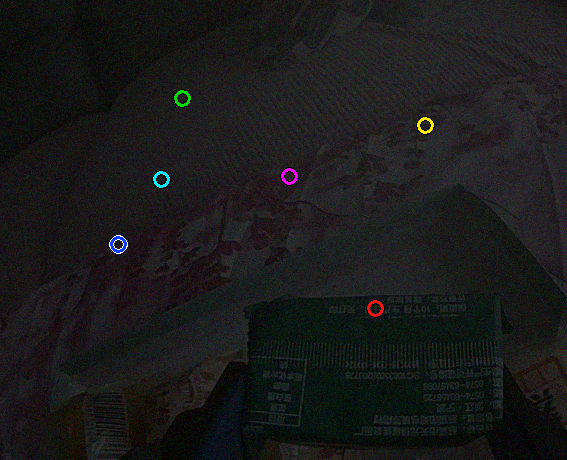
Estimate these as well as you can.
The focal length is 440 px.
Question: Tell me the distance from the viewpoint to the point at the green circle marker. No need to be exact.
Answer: 55 cm

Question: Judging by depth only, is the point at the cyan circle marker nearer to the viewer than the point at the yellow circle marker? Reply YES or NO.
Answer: NO

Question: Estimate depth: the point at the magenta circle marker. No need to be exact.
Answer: 35 cm

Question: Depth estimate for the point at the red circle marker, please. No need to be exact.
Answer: 11 cm

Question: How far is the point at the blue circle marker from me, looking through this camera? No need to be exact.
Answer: 41 cm

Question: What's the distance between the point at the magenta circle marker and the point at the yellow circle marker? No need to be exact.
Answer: 12 cm

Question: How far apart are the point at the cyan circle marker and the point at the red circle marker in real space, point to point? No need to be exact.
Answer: 37 cm

